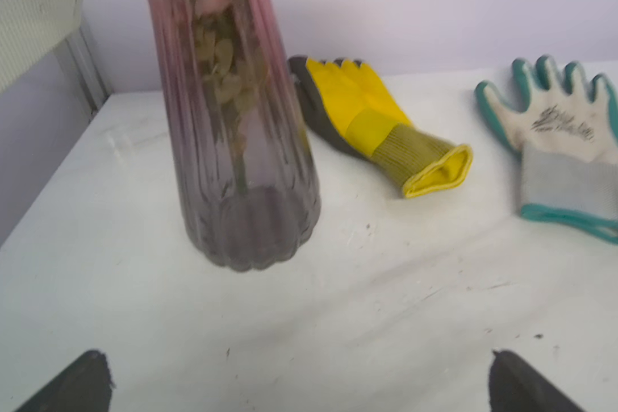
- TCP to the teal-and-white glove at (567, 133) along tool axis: 24.1 cm
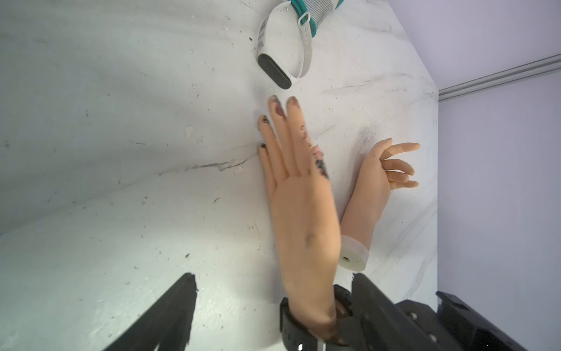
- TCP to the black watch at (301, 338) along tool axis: 2.2 cm
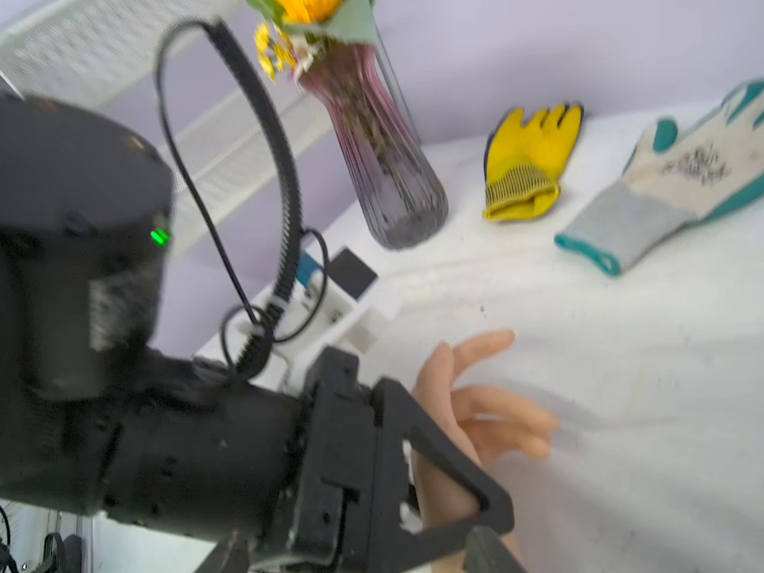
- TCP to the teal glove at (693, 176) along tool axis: 26.5 cm
